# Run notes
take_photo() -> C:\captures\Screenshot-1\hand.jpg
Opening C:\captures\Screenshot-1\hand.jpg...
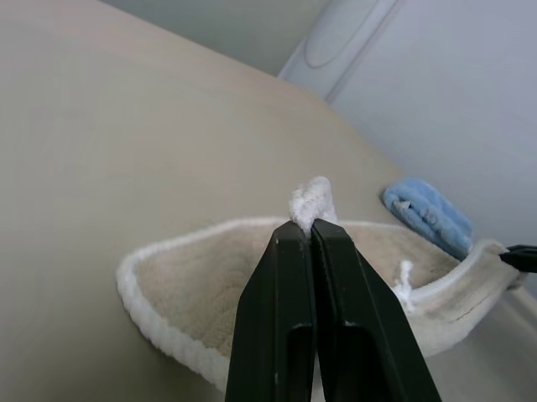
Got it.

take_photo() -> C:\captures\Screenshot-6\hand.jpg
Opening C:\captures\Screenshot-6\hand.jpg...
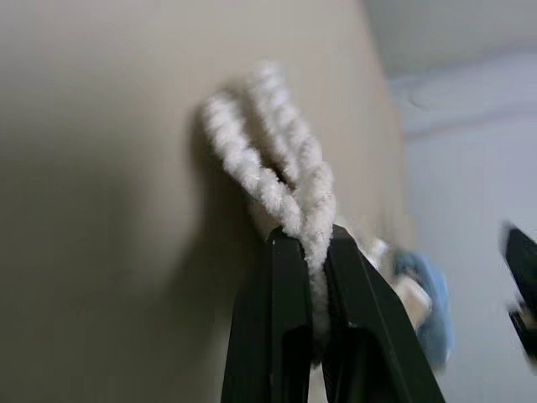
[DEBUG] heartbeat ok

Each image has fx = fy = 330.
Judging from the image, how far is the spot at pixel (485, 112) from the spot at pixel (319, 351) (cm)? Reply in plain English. Best guess: 99.1 cm.
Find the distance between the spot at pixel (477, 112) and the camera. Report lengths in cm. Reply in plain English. Depth: 85.4 cm.
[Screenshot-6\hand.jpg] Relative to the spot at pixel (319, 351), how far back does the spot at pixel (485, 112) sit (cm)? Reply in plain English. I'd say 78.1 cm.
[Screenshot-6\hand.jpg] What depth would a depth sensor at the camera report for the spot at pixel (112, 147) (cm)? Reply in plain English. 8.2 cm, roughly.
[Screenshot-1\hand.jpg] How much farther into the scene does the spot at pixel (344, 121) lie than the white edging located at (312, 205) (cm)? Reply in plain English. It's 73.1 cm deeper.
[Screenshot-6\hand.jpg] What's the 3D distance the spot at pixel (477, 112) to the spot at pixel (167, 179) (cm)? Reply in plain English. The distance is about 97.8 cm.
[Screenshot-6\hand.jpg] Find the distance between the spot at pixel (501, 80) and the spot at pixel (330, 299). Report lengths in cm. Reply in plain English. Straight line: 103.6 cm.
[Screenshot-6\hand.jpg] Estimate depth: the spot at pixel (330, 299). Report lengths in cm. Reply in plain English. Roughly 6.7 cm.
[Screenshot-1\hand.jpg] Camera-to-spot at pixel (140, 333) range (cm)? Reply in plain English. That's 14.0 cm.
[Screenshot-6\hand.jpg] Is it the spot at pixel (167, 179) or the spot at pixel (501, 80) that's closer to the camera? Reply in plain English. Should be the spot at pixel (167, 179).
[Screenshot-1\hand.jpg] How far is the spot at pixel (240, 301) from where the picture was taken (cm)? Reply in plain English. Approximately 6.7 cm.
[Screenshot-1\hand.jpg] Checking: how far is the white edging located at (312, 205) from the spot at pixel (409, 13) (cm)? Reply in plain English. Around 97.1 cm, point to point.
